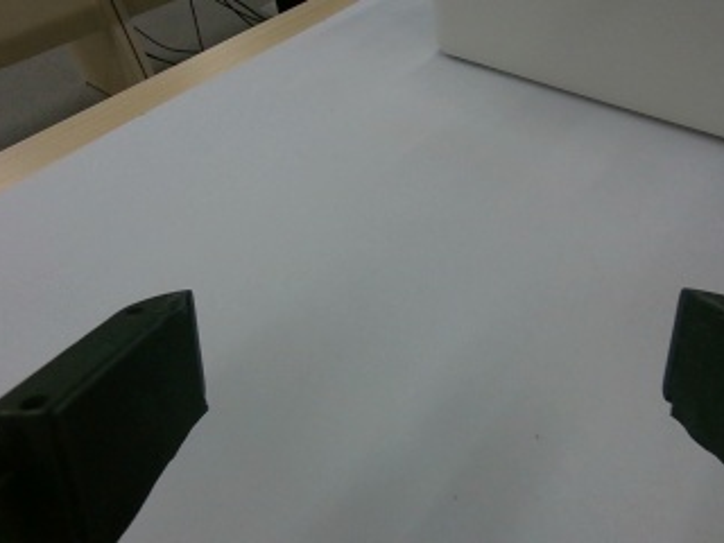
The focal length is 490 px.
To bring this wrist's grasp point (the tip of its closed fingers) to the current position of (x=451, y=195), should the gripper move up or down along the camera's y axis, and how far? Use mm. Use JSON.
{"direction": "up", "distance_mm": 52}

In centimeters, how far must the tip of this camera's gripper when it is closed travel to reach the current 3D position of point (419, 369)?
10.6

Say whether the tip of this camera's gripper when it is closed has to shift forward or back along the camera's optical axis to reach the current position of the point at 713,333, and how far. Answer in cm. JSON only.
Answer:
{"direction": "back", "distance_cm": 3.2}

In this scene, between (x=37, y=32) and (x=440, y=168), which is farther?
(x=37, y=32)

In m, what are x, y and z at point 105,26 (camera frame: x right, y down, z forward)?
(-0.772, -0.742, 1.527)

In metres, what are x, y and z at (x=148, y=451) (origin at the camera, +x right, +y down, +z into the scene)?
(-0.032, 0.027, 0.076)

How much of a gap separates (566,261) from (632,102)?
141mm

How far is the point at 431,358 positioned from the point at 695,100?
228 mm

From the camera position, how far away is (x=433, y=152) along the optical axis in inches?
12.43

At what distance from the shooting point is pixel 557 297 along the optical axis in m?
0.228

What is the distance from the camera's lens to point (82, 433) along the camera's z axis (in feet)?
0.209

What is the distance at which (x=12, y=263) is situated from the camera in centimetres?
28.7

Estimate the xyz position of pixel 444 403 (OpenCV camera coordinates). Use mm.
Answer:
(34, 54, 200)

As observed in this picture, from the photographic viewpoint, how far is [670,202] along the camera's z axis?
0.856 ft

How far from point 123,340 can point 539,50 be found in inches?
13.31

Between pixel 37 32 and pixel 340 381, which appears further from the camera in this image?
pixel 37 32

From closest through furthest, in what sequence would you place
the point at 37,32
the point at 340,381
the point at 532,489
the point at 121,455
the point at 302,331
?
the point at 121,455, the point at 532,489, the point at 340,381, the point at 302,331, the point at 37,32

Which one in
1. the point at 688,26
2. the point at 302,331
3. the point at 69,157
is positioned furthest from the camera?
the point at 69,157

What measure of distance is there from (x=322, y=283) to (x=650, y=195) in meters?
0.190

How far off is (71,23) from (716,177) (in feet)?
5.617

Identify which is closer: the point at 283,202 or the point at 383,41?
the point at 283,202

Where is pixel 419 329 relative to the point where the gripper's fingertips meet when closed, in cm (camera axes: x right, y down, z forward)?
(1.0, 1.9, 11.3)

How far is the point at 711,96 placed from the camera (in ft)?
0.884

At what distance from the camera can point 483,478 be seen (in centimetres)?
17.8

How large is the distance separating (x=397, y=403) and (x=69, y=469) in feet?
0.501

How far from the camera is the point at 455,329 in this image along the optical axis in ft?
0.732

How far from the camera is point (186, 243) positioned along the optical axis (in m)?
0.283
